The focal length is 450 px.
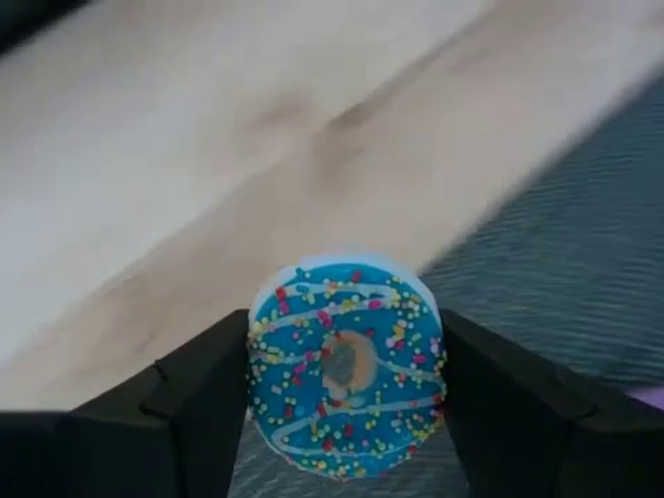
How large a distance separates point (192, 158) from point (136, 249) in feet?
0.139

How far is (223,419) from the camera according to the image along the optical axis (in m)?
0.079

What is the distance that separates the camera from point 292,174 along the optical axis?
18.3cm

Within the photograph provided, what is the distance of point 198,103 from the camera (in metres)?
0.176

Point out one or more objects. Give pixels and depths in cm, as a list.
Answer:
- small blue sprinkled donut (345,365): 9.0 cm

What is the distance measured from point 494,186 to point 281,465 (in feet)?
0.489

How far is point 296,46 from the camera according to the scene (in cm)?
18.4

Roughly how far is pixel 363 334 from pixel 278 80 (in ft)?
0.424

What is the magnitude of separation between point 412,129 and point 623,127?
10.2 cm

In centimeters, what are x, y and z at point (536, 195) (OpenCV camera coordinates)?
(9.0, -2.4, 20.5)

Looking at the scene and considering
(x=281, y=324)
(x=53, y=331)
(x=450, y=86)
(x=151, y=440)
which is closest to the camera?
(x=151, y=440)

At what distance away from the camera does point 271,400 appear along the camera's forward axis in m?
0.088

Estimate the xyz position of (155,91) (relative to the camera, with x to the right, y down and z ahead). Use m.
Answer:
(-0.070, -0.062, 0.173)

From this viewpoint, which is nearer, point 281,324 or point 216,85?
point 281,324

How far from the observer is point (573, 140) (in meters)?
0.209

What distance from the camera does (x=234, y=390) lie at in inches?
3.35

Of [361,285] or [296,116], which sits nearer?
[361,285]

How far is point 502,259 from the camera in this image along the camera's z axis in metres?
0.201
